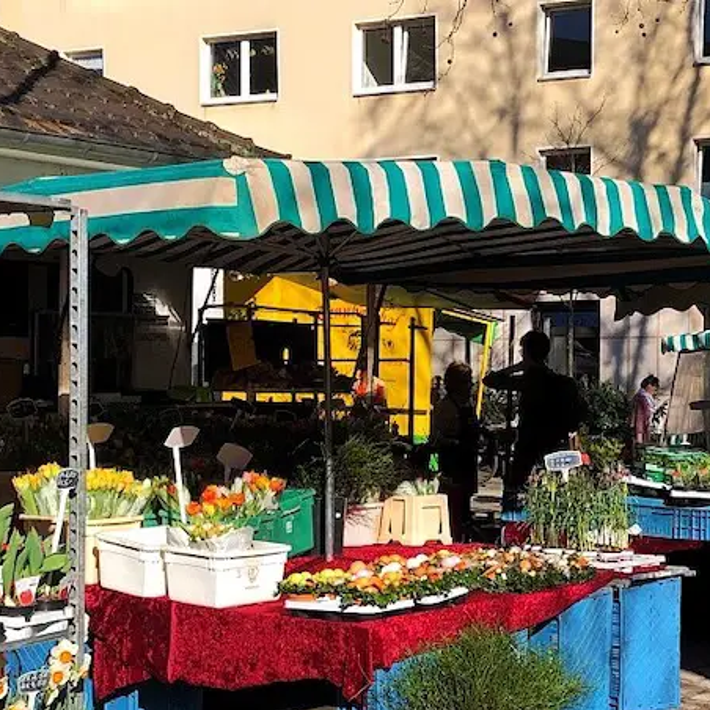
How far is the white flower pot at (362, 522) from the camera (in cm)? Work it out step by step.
Edge pixels: (362, 503), (362, 546)
Actual size ~ 22.0 cm
Apparent size = 546 - 503 = 43 px
Focal length ~ 1610 px
Distance from the camera = focal length * actual size / apparent size = 1610 * 22.0 / 43 = 823.7 cm
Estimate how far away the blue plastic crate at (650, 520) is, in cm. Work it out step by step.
Edge pixels: (628, 513), (673, 513)
Actual size ~ 25.2 cm
Apparent size = 673 - 628 = 45 px
Distance from the camera = focal length * actual size / apparent size = 1610 * 25.2 / 45 = 901.6 cm
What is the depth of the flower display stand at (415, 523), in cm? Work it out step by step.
Edge pixels: (379, 520), (449, 520)
Actual size ~ 36.3 cm
Apparent size = 449 - 379 = 70 px
Distance from the camera = focal length * actual size / apparent size = 1610 * 36.3 / 70 = 834.9 cm
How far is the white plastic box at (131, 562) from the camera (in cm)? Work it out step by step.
Edge pixels: (137, 527), (137, 597)
Actual size ~ 28.0 cm
Apparent size = 597 - 527 = 70 px
Distance from the camera = focal length * actual size / apparent size = 1610 * 28.0 / 70 = 644.0 cm
